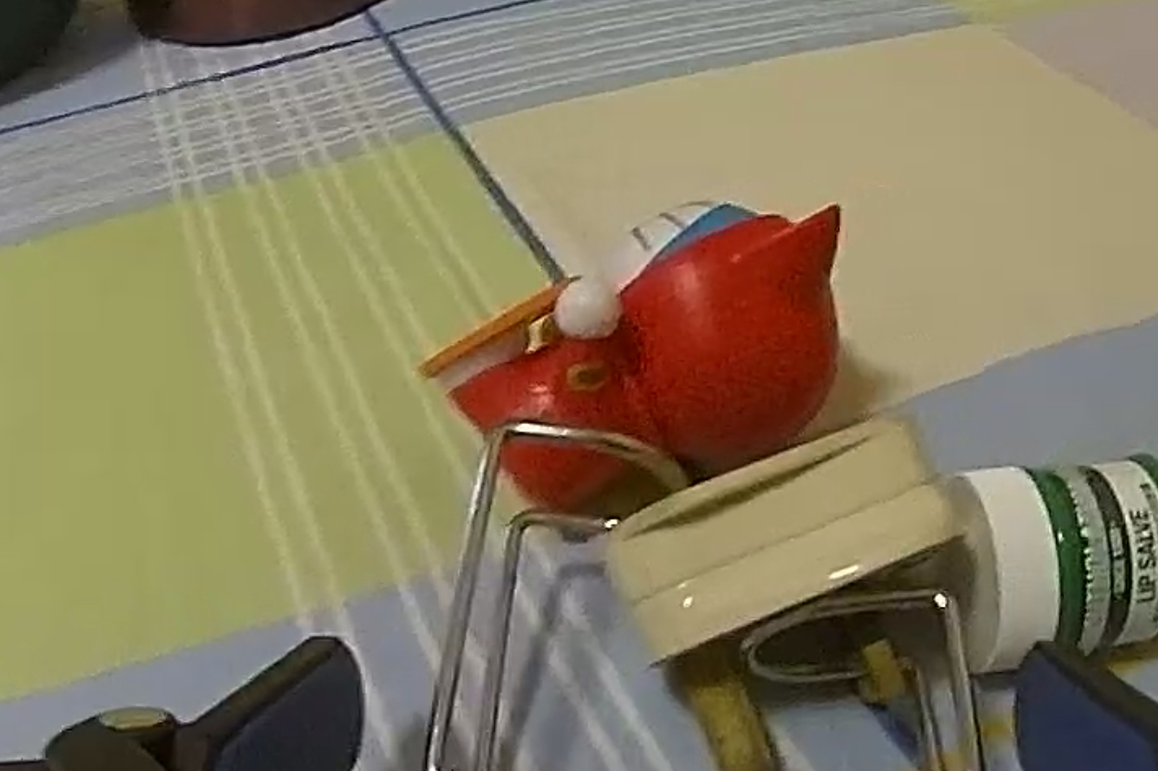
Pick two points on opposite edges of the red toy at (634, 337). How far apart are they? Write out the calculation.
Physical size ~ 6.1 cm
Opposite edges: (468, 336), (837, 340)
Size in the image = sqrt((837 - 468)**2 + (340 - 336)**2) = 369 px
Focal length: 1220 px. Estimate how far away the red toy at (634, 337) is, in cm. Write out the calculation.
Depth = focal length * physical size / size in the image = 1220 * 6.1 / 369 = 20.2 cm
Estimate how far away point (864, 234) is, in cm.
27.7
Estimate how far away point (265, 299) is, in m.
0.257
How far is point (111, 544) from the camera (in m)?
0.199
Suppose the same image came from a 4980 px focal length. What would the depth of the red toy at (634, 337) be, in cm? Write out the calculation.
Depth = focal length * physical size / size in the image = 4980 * 6.1 / 369 = 82.3 cm
